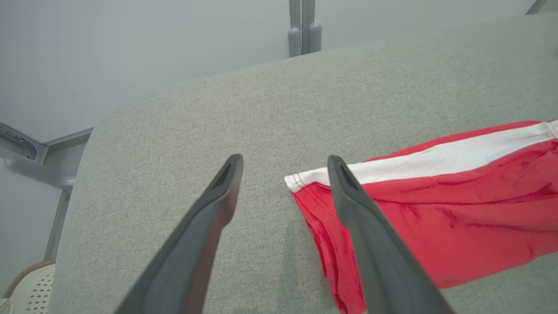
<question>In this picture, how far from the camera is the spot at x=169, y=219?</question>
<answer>0.257m.</answer>
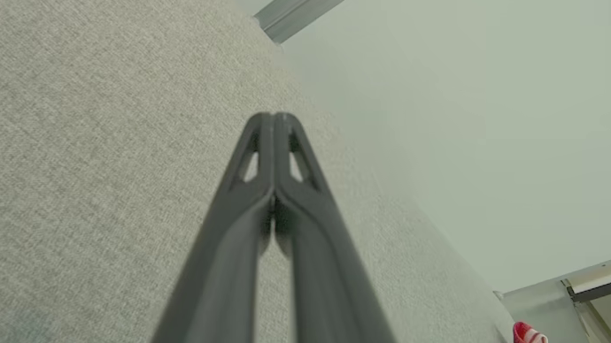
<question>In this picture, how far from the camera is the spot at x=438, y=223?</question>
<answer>1.093m.</answer>
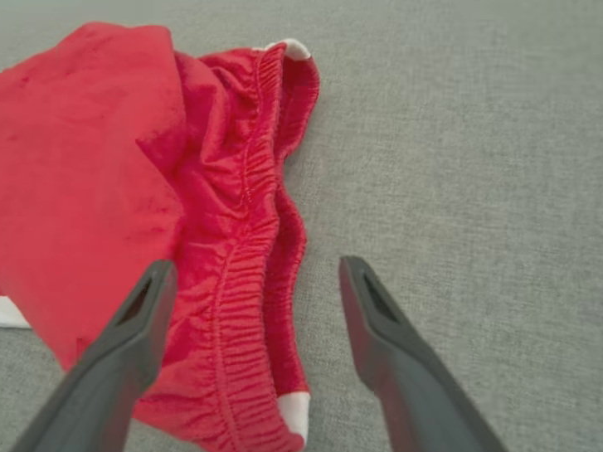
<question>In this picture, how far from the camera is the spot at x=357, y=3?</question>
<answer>0.317m.</answer>
